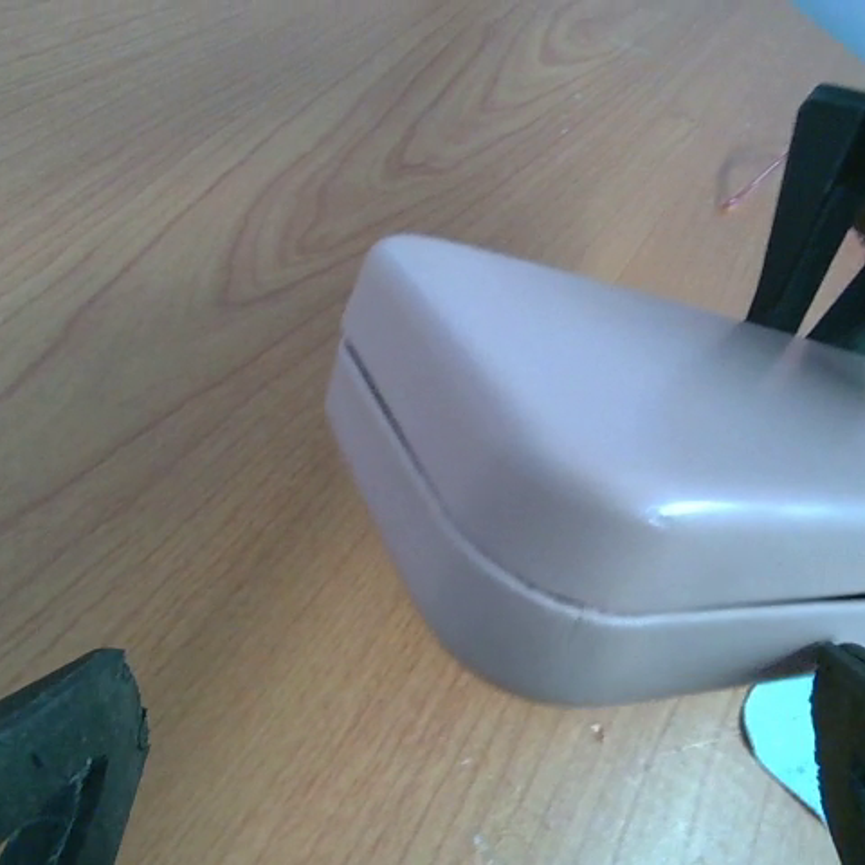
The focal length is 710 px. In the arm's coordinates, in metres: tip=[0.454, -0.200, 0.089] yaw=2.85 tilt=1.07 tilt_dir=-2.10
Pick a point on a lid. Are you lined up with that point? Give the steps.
Lid: at (631, 478)
Where the gripper would land, going straight down: (472, 692)
Error right in the image ≈ 0.000 m
Error up in the image ≈ 0.011 m
Image right, in the arm's axes = (cos(yaw), sin(yaw)) = (cos(2.85), sin(2.85)) = (-0.958, 0.287)
Image up, in the arm's axes = (-sin(yaw), cos(yaw)) = (-0.287, -0.958)
Move = error right * image right + error up * image up = 0.000 * (-0.958, 0.287) + 0.011 * (-0.287, -0.958) = (-0.003, -0.011) m
Goal = tip + move = (0.454, -0.200) + (-0.003, -0.011) = (0.451, -0.211) m
Distance to move = sqrt((-0.003)^2 + (-0.011)^2) = 0.011 m
Lined up (within 0.02 m)? 0.011 < 0.02, so yes
